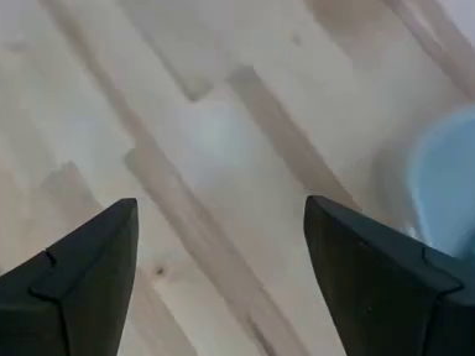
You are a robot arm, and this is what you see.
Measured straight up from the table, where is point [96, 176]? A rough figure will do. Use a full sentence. Relative to the table, the height of point [96, 176] is 0 cm.
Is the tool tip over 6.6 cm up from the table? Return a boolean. True.
